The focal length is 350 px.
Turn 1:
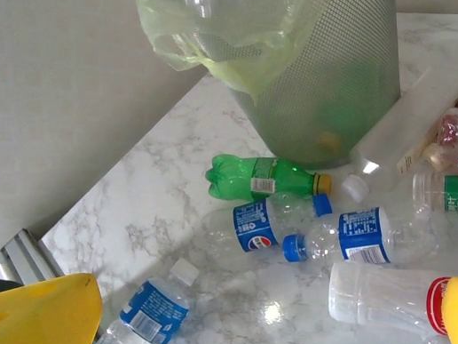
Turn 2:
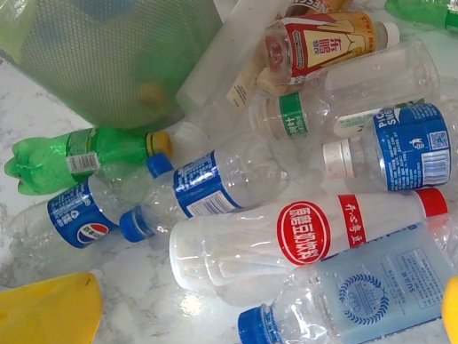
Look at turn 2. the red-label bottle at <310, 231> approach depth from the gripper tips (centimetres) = 13.1
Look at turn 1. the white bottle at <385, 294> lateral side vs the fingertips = right
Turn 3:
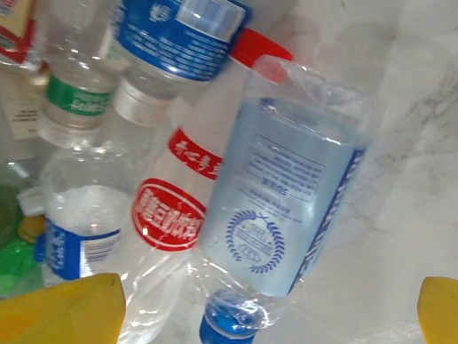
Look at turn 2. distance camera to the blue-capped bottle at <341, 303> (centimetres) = 21.1
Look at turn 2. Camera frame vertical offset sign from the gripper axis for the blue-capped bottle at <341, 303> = down
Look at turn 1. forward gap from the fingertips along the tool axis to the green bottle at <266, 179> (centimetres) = 31.4
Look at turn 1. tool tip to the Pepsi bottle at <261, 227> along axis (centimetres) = 25.8
